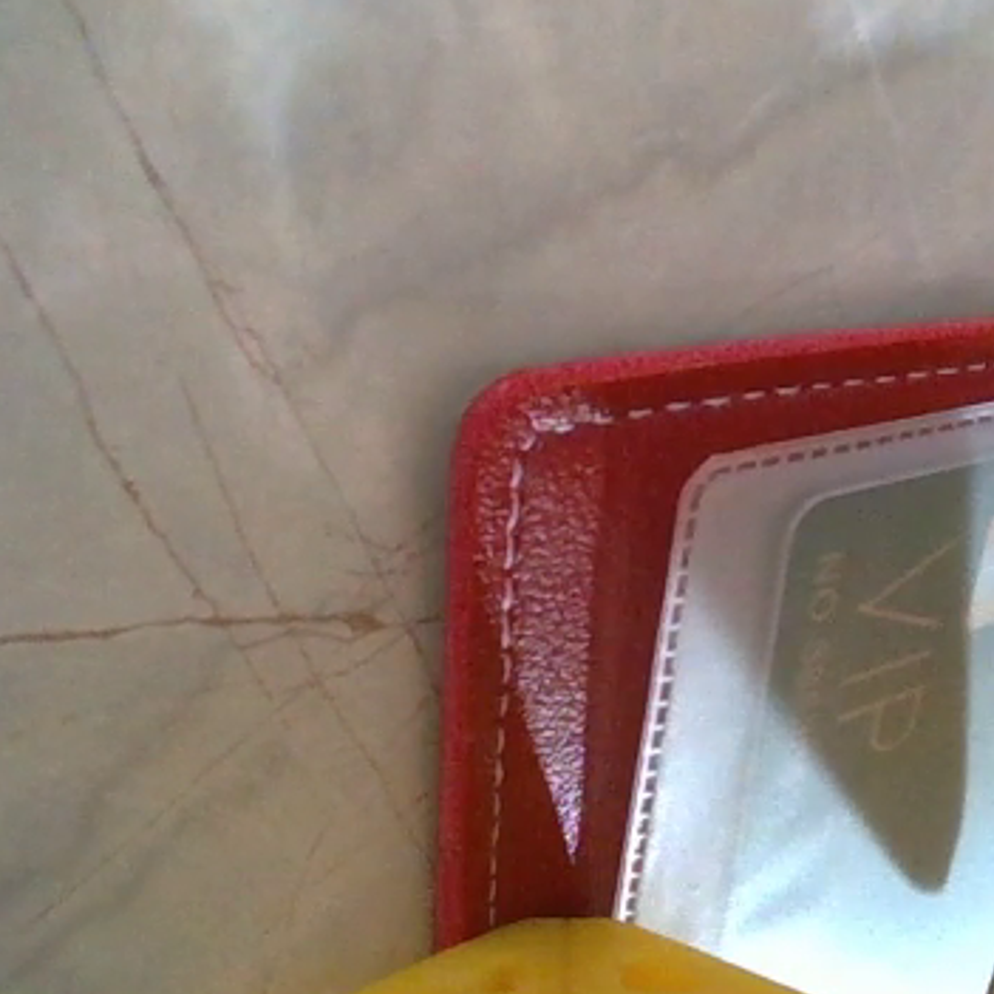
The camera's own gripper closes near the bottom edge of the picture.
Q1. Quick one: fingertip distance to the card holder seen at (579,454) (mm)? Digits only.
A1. 47

